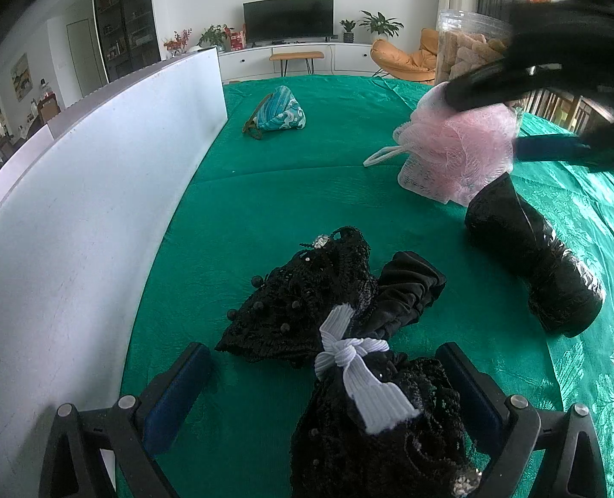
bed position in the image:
Bed not found.
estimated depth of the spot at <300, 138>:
0.24 m.
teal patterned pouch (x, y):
<281, 113>
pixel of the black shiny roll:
<531, 258>
